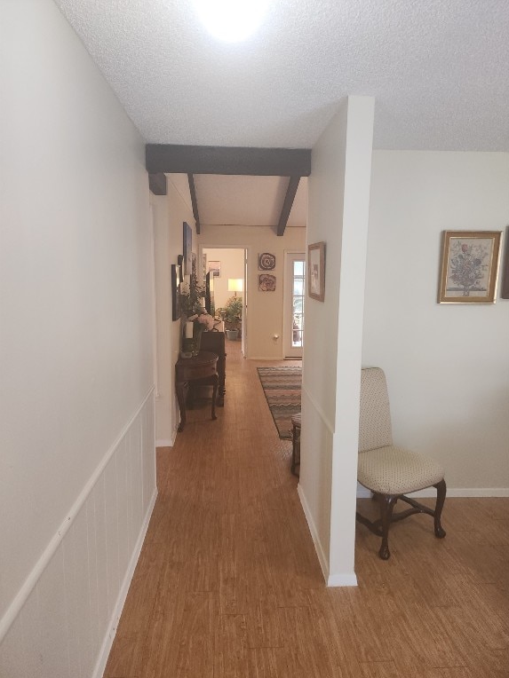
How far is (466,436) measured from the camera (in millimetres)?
3209

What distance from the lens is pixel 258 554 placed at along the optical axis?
2.56m

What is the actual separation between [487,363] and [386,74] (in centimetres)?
213

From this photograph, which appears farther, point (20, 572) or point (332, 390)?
point (332, 390)

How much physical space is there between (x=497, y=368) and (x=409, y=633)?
188 cm

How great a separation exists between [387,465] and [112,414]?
63.6 inches

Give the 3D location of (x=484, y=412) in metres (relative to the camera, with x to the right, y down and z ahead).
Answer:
(1.63, 0.52, 3.19)

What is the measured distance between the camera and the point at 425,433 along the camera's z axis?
3.19 metres

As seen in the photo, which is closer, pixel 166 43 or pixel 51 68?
pixel 51 68

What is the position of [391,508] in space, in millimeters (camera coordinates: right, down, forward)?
(768, 950, 2525)

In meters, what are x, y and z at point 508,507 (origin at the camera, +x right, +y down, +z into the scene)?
(1.76, 1.16, 3.11)

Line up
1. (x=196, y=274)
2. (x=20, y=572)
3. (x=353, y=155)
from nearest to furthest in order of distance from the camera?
(x=20, y=572) < (x=353, y=155) < (x=196, y=274)

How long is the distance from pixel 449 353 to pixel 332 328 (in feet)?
4.16

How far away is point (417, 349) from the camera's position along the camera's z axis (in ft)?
10.2

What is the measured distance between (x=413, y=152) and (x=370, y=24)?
1.62m

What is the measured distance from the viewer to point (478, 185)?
297cm

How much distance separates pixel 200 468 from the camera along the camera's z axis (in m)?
3.68

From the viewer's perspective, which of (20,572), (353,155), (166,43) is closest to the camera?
(20,572)

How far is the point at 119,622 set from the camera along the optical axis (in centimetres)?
203

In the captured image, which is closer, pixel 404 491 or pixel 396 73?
pixel 396 73

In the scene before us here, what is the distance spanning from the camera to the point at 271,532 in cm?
278

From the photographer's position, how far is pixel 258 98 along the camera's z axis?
81.7 inches

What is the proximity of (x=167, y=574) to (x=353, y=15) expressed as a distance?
101 inches
